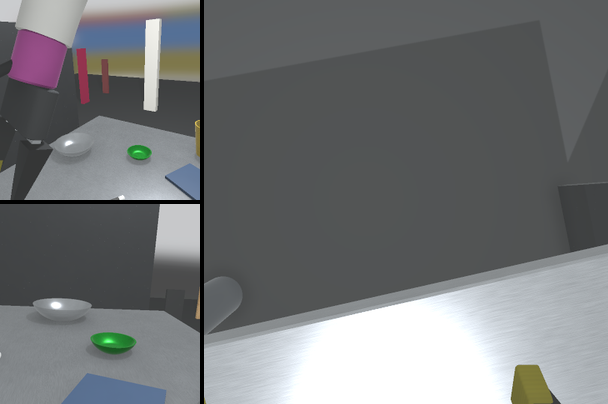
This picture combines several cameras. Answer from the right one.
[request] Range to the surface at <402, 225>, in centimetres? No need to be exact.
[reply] Close to 96 centimetres.
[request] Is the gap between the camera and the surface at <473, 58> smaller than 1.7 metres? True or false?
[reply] true
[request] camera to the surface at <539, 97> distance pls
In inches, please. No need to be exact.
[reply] The surface at <539, 97> sits about 39 inches away.
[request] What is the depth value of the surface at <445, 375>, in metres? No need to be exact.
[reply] I'd estimate 0.29 metres.
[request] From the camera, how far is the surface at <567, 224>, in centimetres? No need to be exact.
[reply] It's 99 centimetres away.
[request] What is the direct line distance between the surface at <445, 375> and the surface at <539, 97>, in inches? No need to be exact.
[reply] Just about 34 inches.
